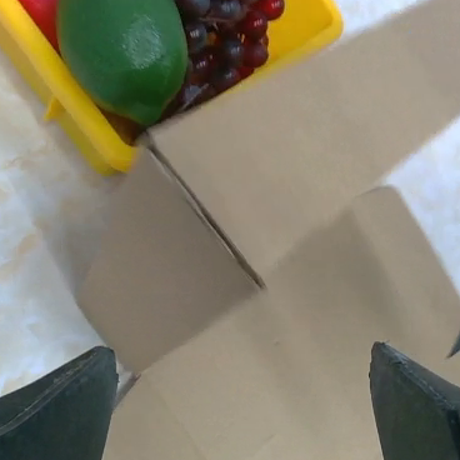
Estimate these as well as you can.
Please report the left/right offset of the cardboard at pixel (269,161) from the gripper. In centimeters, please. right: 1.1 centimeters
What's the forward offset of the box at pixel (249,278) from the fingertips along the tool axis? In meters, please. 0.036 meters
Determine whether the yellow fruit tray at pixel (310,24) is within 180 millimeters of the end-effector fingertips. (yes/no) no
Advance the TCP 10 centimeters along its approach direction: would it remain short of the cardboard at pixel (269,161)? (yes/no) no
